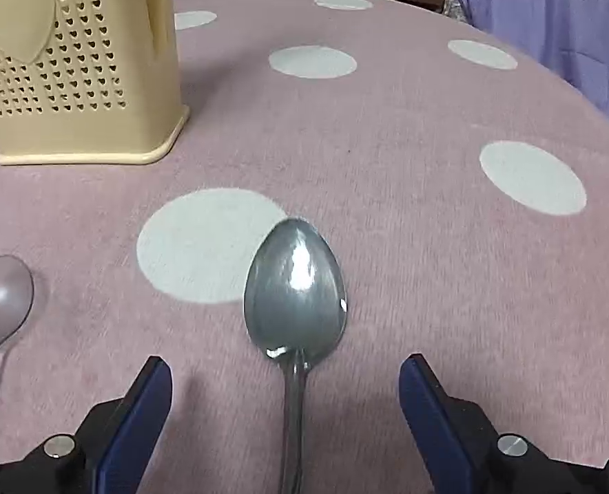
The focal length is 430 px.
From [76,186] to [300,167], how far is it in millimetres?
125

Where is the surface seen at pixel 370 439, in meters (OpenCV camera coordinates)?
(0.022, 0.062, 0.126)

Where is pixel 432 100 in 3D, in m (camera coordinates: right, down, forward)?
(0.091, -0.104, 0.277)

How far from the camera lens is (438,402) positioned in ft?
0.300

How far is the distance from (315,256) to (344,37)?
288 millimetres

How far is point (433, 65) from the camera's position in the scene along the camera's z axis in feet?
1.053

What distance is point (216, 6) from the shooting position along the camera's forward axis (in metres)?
0.434

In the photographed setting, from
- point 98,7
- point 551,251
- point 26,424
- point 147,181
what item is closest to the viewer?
point 26,424

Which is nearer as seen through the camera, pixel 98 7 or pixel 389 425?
pixel 389 425

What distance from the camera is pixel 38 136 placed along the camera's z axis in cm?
21.2

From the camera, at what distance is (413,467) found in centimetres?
11.8

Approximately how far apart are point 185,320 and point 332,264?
2.33 inches

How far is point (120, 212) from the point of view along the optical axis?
0.195 meters

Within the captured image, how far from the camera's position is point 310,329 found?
0.143m

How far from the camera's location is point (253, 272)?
0.153 m

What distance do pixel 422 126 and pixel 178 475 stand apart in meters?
0.230

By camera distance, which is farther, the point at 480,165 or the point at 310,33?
the point at 310,33

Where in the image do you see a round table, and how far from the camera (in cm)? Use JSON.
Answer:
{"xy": [423, 167], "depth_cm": 22.2}

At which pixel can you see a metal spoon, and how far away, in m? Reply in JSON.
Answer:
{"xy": [293, 359], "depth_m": 0.141}
